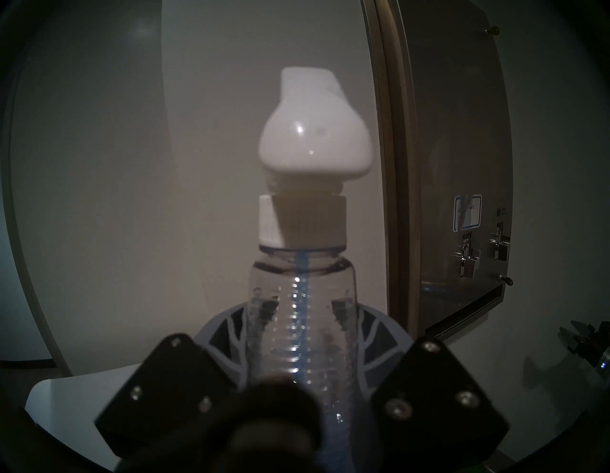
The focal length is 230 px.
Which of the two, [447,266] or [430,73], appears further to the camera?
[447,266]

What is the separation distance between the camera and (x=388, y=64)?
11.81 inches

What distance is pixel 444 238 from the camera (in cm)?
35.3

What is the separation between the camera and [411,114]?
29.2 centimetres

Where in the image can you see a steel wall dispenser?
(462, 132)

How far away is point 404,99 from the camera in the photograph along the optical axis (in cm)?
29.2

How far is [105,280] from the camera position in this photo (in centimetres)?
44.6

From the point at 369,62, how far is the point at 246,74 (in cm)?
18.6

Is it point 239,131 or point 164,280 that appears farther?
point 164,280

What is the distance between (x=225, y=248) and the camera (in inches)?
11.05

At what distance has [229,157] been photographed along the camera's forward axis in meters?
0.264

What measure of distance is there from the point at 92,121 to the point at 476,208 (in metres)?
0.730

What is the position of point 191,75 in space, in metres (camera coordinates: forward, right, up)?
(0.231, -0.127, 0.182)

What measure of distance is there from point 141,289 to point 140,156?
0.949ft

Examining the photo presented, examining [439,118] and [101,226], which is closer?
[439,118]

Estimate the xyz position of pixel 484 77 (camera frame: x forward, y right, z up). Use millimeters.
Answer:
(341, 328, 291)

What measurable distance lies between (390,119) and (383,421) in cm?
36.8

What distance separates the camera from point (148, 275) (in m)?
0.480
